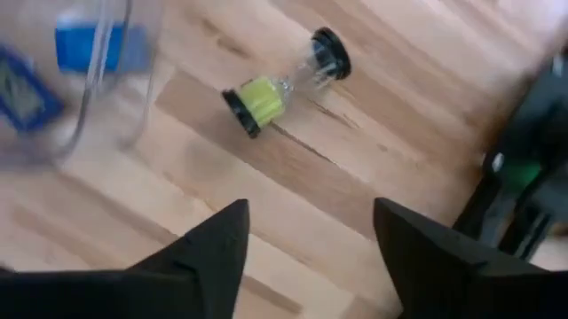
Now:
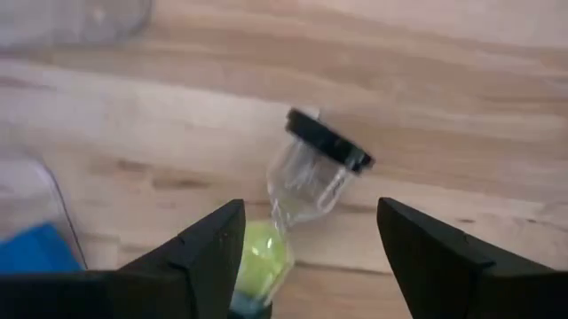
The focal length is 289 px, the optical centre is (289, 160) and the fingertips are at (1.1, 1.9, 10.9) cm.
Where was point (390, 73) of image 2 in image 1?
[374, 45]
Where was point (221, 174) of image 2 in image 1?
[260, 55]
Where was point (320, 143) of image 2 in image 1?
[329, 41]
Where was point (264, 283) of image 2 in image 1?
[266, 107]
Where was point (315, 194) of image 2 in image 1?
[314, 71]
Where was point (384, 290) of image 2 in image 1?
[319, 167]
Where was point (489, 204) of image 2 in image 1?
[398, 144]
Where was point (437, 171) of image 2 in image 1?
[376, 110]
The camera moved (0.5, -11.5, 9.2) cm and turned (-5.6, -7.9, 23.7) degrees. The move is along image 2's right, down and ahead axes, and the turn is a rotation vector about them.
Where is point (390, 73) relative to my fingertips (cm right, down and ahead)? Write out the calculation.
In image 1: (374, 45)
Lens distortion: small
With the camera's turn undone = (374, 45) rotated by (5.6, 7.9, -23.7) degrees = (358, -30)
Disparity in y = -30 − 73 = -103 px
Pixels from centre = -30 − 160 = -190 px
Depth = (focal length × move down − pixels from centre × move ahead) ÷ disparity = (289 × (-11.5) − (-190) × 9.2) ÷ (-103) = (-3323.5 − (-1748)) ÷ (-103) = -1575.5 ÷ (-103) = 15.3 cm
Right of the camera = (x − centre x) × depth ÷ focal length = (390 − 289) × 15.3 ÷ 289 = 5.3 cm
Down from the camera = (y − centre y) × depth ÷ focal length = (73 − 160) × 15.3 ÷ 289 = -4.6 cm
From the fingertips = (right, down, depth) − fingertips = (5.3, -4.6, 15.3) − (1.1, 1.9, 10.9) = (4.2, -6.5, 4.4) cm
Is that point where the fingertips would close? no
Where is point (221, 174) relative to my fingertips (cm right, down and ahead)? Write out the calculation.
In image 1: (260, 55)
Lens distortion: small
With the camera's turn undone = (260, 55) rotated by (5.6, 7.9, -23.7) degrees = (252, 38)
Disparity in y = 38 − 174 = -136 px
Pixels from centre = 38 − 160 = -122 px
Depth = (focal length × move down − pixels from centre × move ahead) ÷ disparity = (289 × (-11.5) − (-122) × 9.2) ÷ (-136) = (-3323.5 − (-1122.4)) ÷ (-136) = -2201.1 ÷ (-136) = 16.2 cm
Right of the camera = (x − centre x) × depth ÷ focal length = (221 − 289) × 16.2 ÷ 289 = -3.8 cm
Down from the camera = (y − centre y) × depth ÷ focal length = (174 − 160) × 16.2 ÷ 289 = 0.8 cm
From the fingertips = (right, down, depth) − fingertips = (-3.8, 0.8, 16.2) − (1.1, 1.9, 10.9) = (-4.9, -1.1, 5.3) cm
Is that point where the fingertips would close? no
